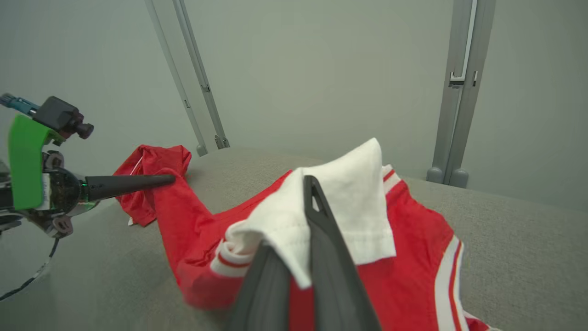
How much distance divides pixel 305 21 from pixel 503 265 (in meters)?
0.647

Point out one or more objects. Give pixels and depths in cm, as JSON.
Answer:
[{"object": "collar", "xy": [353, 198], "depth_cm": 13.4}]

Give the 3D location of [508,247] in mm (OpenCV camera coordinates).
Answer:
(243, 94, 247)

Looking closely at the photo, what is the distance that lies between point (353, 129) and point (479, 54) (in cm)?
32.9

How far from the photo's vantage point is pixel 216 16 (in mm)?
740

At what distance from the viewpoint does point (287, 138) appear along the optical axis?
0.841 m

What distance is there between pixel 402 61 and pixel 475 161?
30.1cm

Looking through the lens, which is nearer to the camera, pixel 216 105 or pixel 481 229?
pixel 481 229

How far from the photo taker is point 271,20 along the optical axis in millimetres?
654

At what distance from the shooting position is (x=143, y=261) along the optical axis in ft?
1.012

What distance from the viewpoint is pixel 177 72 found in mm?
831

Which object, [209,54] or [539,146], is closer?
[539,146]

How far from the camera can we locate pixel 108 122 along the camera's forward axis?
689 mm

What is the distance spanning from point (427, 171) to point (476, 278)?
45.2cm

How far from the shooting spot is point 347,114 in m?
0.669

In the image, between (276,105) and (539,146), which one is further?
(276,105)

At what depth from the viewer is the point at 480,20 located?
424 millimetres

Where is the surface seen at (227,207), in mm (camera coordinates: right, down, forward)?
(-113, 73, 381)
